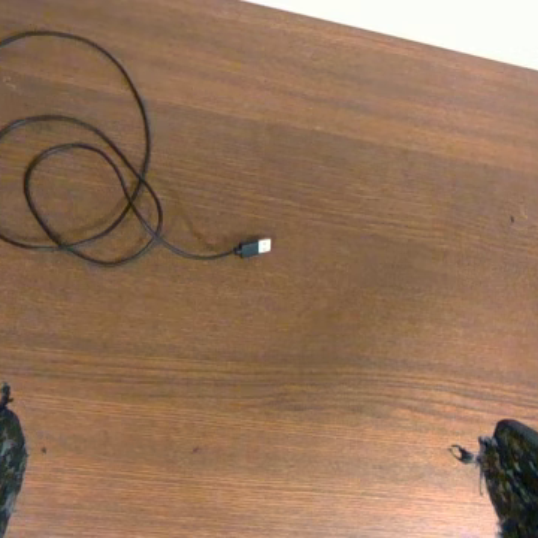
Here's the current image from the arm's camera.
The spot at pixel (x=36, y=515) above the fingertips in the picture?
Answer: No.
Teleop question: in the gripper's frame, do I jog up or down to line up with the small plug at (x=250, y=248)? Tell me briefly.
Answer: Move down.
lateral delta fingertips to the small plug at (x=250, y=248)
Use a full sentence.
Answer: The left/right gap between the gripper fingers and the small plug at (x=250, y=248) measures 14 millimeters left.
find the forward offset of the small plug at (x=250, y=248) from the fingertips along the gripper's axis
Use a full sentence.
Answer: Along the tool axis, the small plug at (x=250, y=248) sits beyond the tool tip by 326 millimeters.
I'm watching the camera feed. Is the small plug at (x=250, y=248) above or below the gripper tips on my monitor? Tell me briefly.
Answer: The small plug at (x=250, y=248) appears above the gripper tips in the 2D image.
